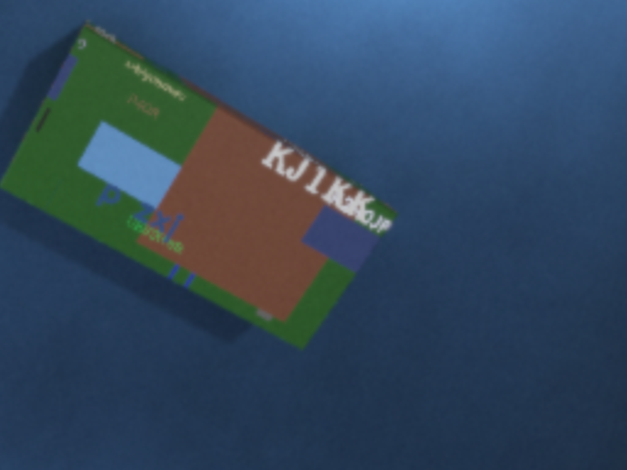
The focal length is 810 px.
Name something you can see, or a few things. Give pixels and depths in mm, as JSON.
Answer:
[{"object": "box", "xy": [194, 189], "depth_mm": 238}]

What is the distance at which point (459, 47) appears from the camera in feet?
0.945

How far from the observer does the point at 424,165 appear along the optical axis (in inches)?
11.71

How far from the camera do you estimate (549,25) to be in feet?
0.963

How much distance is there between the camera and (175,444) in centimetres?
30.6

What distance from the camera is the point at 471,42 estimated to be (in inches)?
11.36

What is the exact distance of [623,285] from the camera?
13.01 inches
